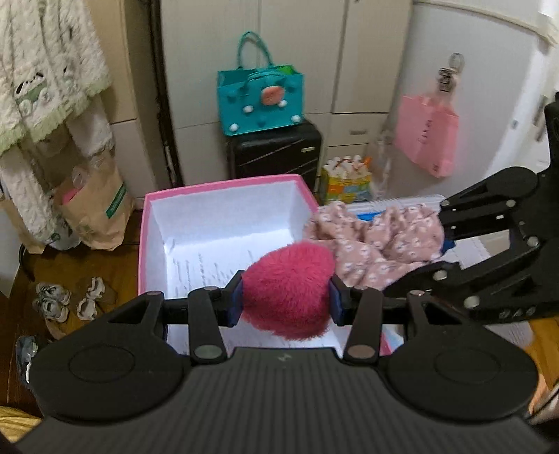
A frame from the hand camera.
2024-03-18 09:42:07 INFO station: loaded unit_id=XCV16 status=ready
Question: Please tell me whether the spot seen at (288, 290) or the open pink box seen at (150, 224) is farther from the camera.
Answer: open pink box

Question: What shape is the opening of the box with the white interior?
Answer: The opening of the box is rectangular.

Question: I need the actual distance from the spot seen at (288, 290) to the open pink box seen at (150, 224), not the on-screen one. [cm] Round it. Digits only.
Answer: 24

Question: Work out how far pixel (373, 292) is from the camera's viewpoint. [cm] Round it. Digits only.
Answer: 10

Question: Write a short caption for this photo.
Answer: Gripper above an open box indoors

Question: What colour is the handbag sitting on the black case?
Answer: The handbag is teal.

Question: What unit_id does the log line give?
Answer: The unit_id in the log line is XCV16.

